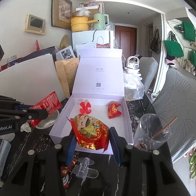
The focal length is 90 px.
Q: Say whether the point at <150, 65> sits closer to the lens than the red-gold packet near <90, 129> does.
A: no
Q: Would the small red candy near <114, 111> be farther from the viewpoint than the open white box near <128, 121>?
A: yes
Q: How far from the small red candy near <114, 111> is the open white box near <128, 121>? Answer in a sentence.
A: A straight line from the open white box near <128, 121> to the small red candy near <114, 111> would be 8.6 cm long.
